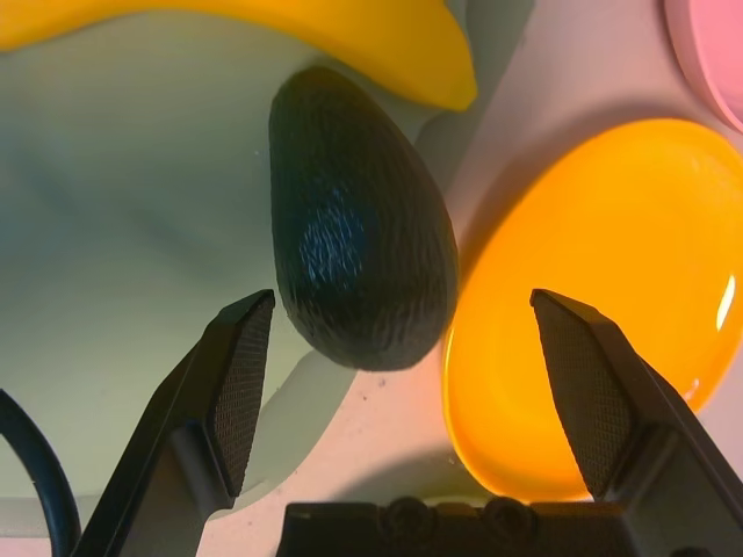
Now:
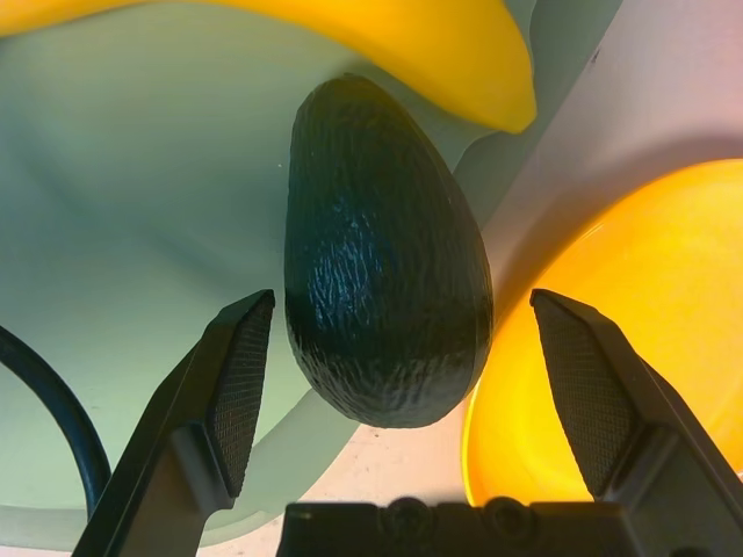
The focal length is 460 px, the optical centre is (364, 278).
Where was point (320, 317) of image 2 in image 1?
[313, 274]
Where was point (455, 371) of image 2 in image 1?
[432, 311]
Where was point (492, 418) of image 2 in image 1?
[468, 369]
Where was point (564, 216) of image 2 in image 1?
[512, 181]
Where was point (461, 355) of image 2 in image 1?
[436, 297]
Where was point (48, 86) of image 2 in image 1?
[44, 94]
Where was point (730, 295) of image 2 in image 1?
[661, 241]
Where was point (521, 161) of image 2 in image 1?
[470, 135]
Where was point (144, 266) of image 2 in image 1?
[142, 253]
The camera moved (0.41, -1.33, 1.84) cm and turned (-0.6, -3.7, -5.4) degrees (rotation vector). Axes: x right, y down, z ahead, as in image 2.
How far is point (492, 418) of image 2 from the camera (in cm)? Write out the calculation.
In image 1: (468, 369)
Lens distortion: small
Without the rotation = (468, 369) rotated by (0.6, 3.7, 5.4) degrees = (490, 376)
Parallax in y = 376 - 418 = -42 px
Pixels from centre = 376 - 278 = 98 px
Depth = (focal length × move down - pixels from centre × move ahead) / parallax = (460 × (-1.33) - 98 × 1.84) / (-42) = (-611.8 - 180.32) / (-42) = -792.12 / (-42) = 18.9 cm
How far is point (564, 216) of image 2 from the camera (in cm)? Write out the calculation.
In image 1: (512, 181)
Lens distortion: small
Without the rotation = (512, 181) rotated by (0.6, 3.7, 5.4) degrees = (555, 190)
Parallax in y = 190 - 216 = -26 px
Pixels from centre = 190 - 278 = -88 px
Depth = (focal length × move down - pixels from centre × move ahead) / parallax = (460 × (-1.33) - (-88) × 1.84) / (-26) = (-611.8 - (-161.92)) / (-26) = -449.88 / (-26) = 17.3 cm
